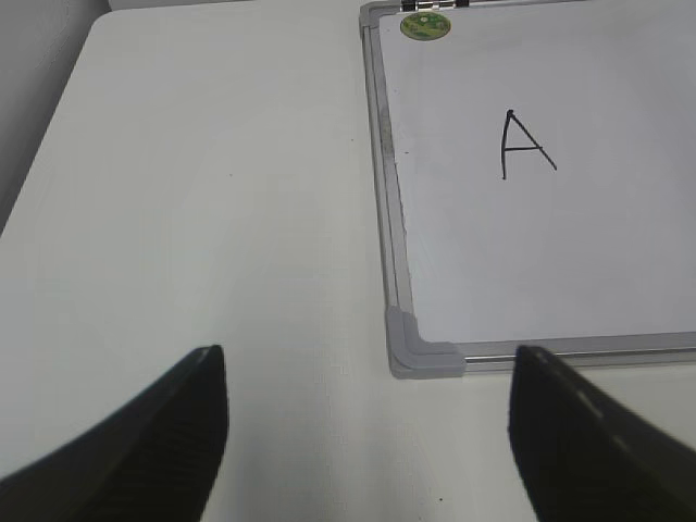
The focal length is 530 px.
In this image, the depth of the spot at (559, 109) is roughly 19.6 inches.
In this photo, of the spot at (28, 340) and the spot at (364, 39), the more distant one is the spot at (364, 39).
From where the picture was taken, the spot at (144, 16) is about 25.2 inches away.
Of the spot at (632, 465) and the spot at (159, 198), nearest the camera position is the spot at (632, 465).
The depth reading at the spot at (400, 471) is 12.8 inches.
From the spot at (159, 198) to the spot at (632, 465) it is 17.5 inches.
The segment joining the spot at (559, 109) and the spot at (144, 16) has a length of 19.0 inches.
